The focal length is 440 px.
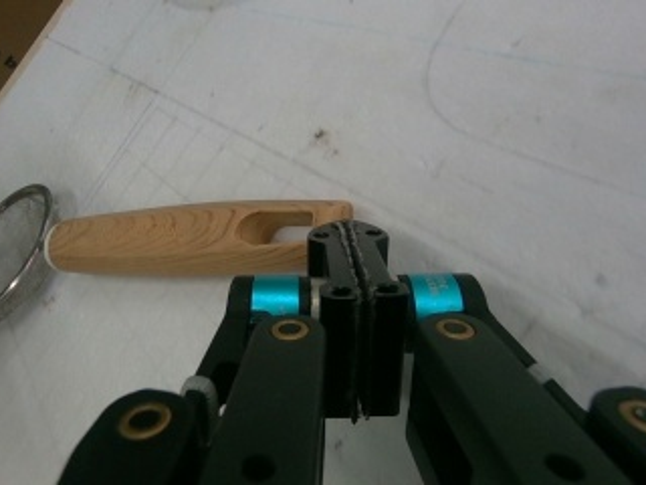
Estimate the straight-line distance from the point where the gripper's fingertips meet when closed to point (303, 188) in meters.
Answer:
0.032

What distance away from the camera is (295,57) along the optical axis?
6.26 inches

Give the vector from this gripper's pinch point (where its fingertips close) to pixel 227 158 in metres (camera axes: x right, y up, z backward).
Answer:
(-0.037, 0.037, -0.044)

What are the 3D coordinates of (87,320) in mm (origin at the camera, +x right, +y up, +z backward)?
(-90, -30, -162)

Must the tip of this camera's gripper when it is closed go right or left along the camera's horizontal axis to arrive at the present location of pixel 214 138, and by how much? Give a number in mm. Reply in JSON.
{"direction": "left", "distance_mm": 44}

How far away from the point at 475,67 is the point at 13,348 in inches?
8.16

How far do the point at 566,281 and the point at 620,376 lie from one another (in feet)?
0.062

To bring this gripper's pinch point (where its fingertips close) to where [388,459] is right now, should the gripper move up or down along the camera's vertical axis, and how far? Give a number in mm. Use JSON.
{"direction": "down", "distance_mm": 39}

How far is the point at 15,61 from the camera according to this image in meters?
1.388

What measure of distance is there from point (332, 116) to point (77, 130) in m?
0.164

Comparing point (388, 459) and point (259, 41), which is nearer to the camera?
point (388, 459)

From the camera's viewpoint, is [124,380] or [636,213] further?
[124,380]

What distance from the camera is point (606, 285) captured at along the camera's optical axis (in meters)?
0.086

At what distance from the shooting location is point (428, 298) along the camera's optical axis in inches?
3.03

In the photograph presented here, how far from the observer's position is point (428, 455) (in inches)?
2.72

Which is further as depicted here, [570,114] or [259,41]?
[259,41]

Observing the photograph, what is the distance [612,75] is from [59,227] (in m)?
0.176

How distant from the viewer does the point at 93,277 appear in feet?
0.561

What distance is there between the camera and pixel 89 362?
0.152 meters

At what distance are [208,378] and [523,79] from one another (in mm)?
101

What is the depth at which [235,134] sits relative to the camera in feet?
0.524

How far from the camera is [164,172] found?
0.568 feet

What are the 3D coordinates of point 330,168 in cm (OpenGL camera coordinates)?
(0.2, 2.2, -13.1)

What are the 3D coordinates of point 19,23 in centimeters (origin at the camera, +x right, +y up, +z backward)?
(-98.4, 71.0, -135.4)

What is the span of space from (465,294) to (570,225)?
32 mm

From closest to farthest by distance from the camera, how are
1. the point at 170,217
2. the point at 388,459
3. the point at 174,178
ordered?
the point at 388,459
the point at 170,217
the point at 174,178

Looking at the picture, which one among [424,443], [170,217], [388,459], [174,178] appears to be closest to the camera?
[424,443]
